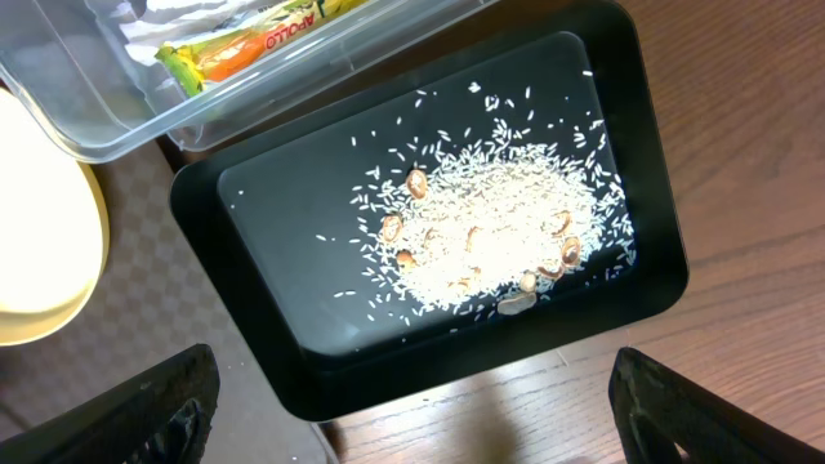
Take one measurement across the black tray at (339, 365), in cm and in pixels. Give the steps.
True size: about 27.3 cm
Edge pixels: (232, 314), (657, 141)
Apparent size = sqrt((657 - 232)^2 + (314 - 141)^2) = 459 px
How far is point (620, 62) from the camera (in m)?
0.23
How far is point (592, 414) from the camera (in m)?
0.33
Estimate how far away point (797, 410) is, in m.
0.32
